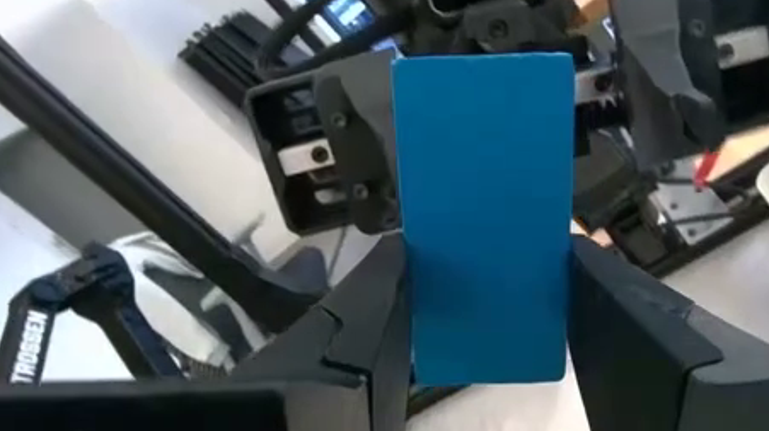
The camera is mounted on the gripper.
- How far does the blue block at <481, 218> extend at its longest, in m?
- about 0.057 metres
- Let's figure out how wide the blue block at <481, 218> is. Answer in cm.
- about 2.8 centimetres
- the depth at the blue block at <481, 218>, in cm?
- about 9.1 centimetres
